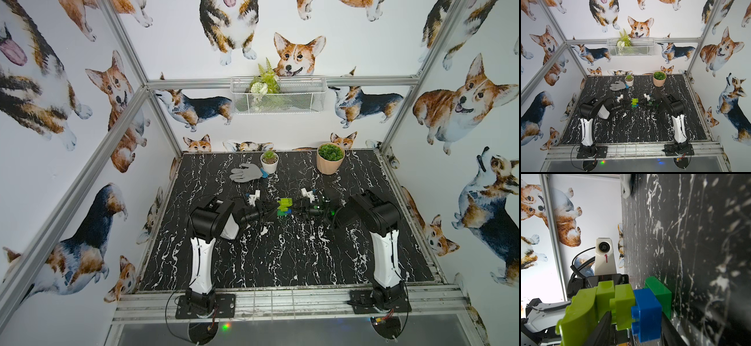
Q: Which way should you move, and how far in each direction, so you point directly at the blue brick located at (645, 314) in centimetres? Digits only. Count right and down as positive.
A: 0.7, -2.0
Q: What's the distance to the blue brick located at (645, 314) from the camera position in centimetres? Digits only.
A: 7.5
